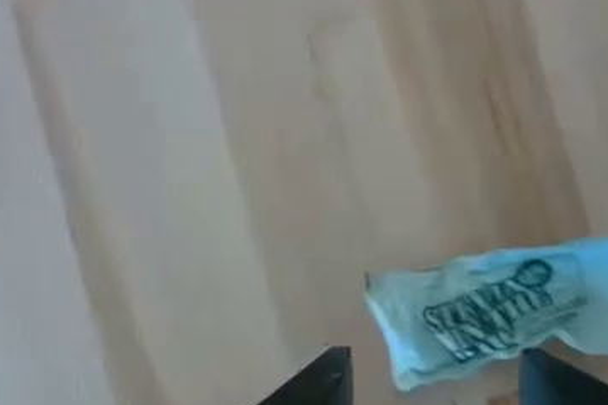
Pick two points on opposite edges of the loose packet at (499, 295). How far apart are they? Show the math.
Actual size: about 2.5 cm
Endpoints: (492, 251), (510, 357)
Apparent size = sqrt((510 - 492)^2 + (357 - 251)^2) = 108 px
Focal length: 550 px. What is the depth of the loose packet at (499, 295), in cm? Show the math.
Depth = focal length * actual size / apparent size = 550 * 2.5 / 108 = 12.7 cm
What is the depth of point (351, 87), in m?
0.14
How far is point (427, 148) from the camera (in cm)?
13.3
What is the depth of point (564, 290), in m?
0.12
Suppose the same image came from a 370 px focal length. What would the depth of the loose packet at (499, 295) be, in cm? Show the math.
Depth = focal length * actual size / apparent size = 370 * 2.5 / 108 = 8.6 cm
